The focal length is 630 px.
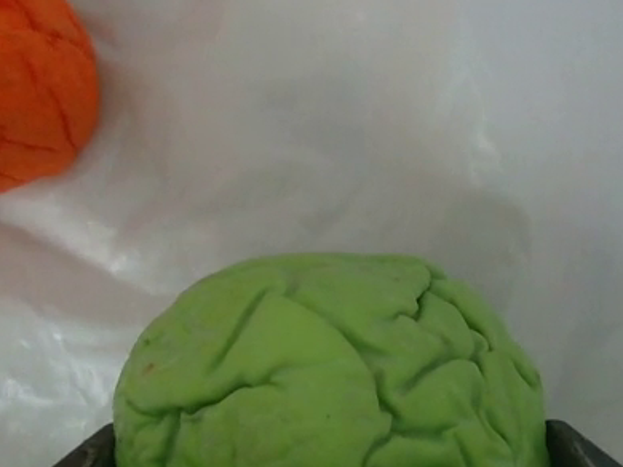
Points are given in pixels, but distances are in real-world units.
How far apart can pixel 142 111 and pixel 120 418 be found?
83 millimetres

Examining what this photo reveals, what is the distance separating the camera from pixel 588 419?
12.4 cm

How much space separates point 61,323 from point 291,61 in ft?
0.265

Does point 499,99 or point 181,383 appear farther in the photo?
point 499,99

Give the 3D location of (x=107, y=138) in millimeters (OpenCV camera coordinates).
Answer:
(-48, -22, 148)

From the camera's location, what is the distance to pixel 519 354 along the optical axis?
0.091 m

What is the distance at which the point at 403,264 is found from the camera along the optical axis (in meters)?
0.093

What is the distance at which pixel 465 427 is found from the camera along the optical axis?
7.7cm

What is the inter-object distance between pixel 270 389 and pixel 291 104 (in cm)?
7.9

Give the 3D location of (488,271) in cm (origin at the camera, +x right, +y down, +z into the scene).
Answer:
(3.7, 0.8, 13.0)

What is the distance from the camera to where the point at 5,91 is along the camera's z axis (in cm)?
11.7

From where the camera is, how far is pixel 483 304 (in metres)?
0.092

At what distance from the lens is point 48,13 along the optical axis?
123 millimetres

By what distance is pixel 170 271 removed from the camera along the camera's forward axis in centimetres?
14.3

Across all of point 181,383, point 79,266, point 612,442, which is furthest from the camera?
point 79,266

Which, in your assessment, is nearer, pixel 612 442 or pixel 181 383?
pixel 181 383

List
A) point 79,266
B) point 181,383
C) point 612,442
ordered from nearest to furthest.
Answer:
point 181,383, point 612,442, point 79,266

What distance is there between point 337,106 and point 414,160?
0.021m

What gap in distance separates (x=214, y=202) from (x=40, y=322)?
51 millimetres

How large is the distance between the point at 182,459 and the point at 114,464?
0.59 inches

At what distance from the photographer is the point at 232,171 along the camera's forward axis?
0.141 metres

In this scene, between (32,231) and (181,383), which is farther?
(32,231)

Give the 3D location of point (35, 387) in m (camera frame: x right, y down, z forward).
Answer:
(-0.065, 0.036, 0.148)
